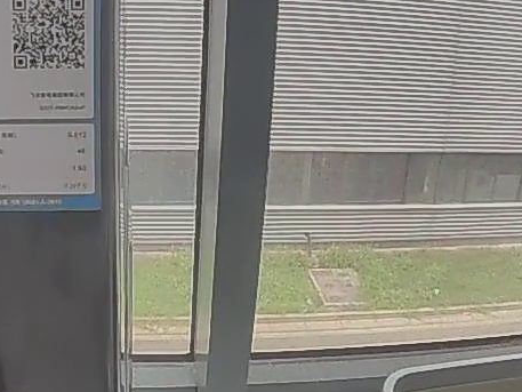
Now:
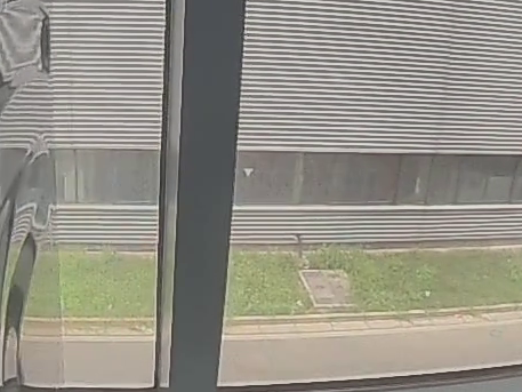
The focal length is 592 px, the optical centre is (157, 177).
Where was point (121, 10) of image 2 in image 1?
[163, 15]
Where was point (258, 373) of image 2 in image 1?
[286, 343]
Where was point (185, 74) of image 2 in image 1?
[228, 66]
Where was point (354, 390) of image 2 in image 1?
[372, 357]
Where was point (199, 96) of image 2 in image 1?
[239, 85]
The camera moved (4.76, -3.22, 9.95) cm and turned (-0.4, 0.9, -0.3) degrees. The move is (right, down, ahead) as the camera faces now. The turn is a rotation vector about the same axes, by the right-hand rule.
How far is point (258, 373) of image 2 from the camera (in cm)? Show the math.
Same point in image 1: (286, 343)
Lens distortion: too large to triangulate
Depth by eye ~ 95.4 cm
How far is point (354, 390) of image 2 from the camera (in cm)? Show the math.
Same point in image 1: (372, 357)
Lens distortion: too large to triangulate
Depth by eye ~ 95.1 cm
